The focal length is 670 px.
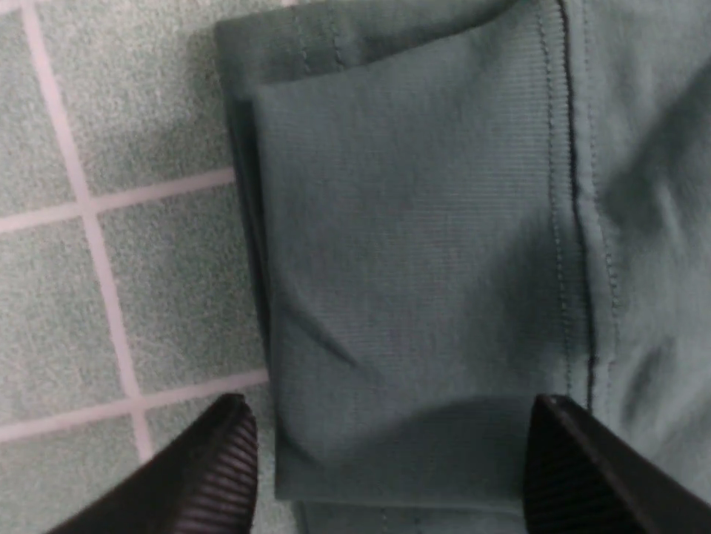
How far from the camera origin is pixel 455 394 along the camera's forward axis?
0.121m

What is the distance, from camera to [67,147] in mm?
132

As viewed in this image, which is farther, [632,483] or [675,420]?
[675,420]

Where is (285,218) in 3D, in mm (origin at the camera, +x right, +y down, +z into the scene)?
(-12, -9, 119)

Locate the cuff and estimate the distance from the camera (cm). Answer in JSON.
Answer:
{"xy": [404, 223], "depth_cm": 11.8}

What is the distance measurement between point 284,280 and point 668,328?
0.070 metres

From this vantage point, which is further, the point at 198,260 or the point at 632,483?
the point at 198,260

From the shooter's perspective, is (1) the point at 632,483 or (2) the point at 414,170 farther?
(2) the point at 414,170

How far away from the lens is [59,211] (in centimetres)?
13.3

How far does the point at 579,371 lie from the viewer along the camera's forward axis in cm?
11.8

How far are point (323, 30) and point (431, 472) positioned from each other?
0.084m

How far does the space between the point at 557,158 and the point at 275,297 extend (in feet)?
0.184

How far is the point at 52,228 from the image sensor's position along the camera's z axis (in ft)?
0.436

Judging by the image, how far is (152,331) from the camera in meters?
0.133

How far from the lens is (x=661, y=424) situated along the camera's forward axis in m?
0.124

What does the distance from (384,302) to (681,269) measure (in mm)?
53

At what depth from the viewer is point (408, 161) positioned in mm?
119

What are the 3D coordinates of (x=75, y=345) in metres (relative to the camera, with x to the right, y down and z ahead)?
(-0.055, 0.015, 0.133)
